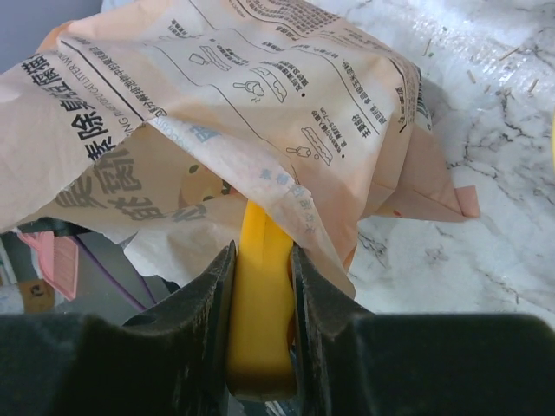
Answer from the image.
Which one is closer to the lens, the surface at x=123, y=110 or the surface at x=141, y=35, in this image?
Answer:
the surface at x=123, y=110
Which one is closer to the lens, the surface at x=131, y=207 or the surface at x=160, y=108, in this image?
Answer:
the surface at x=160, y=108
Which one is closer to the lens, the surface at x=156, y=158 or the surface at x=71, y=239, in this image?
Answer:
the surface at x=156, y=158
How far is it from the surface at x=186, y=162 over to the surface at x=71, y=239?
Answer:
58.6 centimeters
Please tell me the depth of the surface at x=186, y=162 as seen from the camera.
Answer:
20.3 centimeters
What's the length of the vector from the surface at x=160, y=108 to the surface at x=141, y=35?
Answer:
7.6 centimeters
dist the surface at x=131, y=207 to the surface at x=123, y=110?
Answer:
5.4 centimeters
